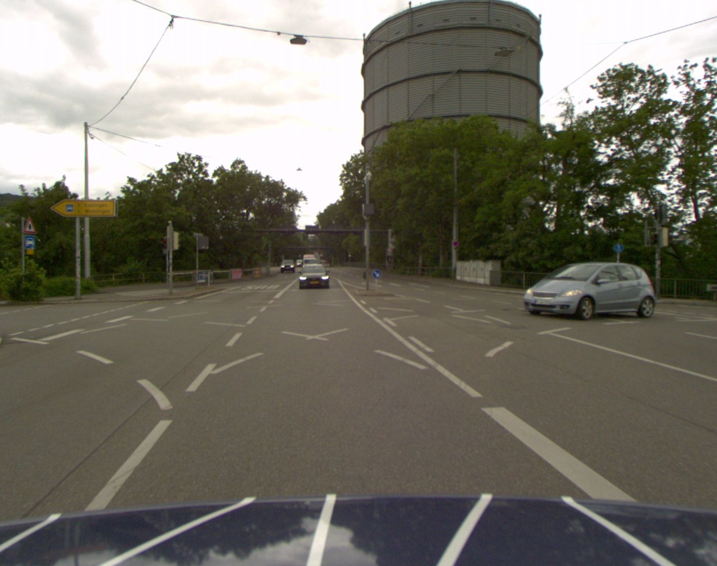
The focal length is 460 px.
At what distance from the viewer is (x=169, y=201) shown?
38606 mm

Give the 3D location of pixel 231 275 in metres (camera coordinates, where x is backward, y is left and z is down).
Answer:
(-46.21, 13.12, -0.72)

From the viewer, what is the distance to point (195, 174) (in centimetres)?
4363

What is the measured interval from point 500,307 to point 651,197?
19816 millimetres

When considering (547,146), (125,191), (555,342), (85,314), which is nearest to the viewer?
(555,342)

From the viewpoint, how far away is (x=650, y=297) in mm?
13529

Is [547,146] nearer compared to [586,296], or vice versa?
[586,296]

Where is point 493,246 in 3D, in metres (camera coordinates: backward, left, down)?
(-29.66, -8.46, -2.33)

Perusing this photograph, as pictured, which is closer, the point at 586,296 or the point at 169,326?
the point at 169,326

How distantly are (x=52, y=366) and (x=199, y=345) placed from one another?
8.41ft

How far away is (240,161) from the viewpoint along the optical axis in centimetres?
5013

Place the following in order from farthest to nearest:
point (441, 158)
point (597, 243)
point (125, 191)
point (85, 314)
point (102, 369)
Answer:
point (125, 191), point (441, 158), point (597, 243), point (85, 314), point (102, 369)

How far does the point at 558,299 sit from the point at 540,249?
1520cm

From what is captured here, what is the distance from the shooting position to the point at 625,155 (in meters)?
28.5

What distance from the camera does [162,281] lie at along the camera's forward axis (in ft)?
119

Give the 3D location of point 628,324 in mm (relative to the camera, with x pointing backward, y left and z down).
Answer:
(-12553, -7021, 1078)

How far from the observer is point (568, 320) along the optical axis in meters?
13.0

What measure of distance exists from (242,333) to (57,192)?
28.6 meters

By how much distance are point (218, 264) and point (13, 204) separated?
769 inches

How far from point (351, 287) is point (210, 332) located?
18334mm

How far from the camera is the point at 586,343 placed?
954 centimetres

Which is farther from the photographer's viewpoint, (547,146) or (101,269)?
(101,269)

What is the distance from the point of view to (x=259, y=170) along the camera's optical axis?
58541mm
